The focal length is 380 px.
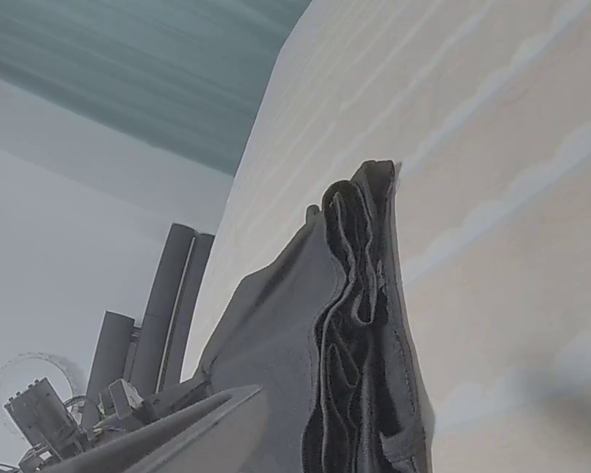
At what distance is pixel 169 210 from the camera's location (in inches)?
98.47

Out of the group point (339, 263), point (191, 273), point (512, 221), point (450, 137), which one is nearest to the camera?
point (512, 221)

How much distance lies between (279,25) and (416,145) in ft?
5.877

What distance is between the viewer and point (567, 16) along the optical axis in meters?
0.133

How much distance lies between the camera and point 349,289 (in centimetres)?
21.4

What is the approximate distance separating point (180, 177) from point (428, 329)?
8.603 feet

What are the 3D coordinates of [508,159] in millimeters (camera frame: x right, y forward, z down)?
(94, 150, -35)

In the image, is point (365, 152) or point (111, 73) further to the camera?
point (111, 73)

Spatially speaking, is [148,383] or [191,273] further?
[191,273]

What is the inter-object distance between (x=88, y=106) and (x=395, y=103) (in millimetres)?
2664

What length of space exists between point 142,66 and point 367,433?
237.8cm

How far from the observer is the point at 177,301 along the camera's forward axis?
231.5cm

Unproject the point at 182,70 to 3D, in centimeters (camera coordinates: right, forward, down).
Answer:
(-67.1, 208.3, -89.8)

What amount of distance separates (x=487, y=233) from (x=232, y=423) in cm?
12.5

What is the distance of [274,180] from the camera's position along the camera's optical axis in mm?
597

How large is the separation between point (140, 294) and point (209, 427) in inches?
97.65

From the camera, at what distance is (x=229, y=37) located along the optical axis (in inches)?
72.95

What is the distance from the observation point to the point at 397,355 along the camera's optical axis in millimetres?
178

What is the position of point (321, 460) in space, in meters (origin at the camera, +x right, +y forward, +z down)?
(0.007, 0.179, 0.111)

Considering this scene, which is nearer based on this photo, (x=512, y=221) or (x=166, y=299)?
(x=512, y=221)

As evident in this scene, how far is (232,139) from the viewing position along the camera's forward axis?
2.491 meters

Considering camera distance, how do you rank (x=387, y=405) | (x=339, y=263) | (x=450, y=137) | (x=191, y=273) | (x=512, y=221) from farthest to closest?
(x=191, y=273)
(x=339, y=263)
(x=450, y=137)
(x=387, y=405)
(x=512, y=221)

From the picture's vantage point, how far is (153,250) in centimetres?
247.2
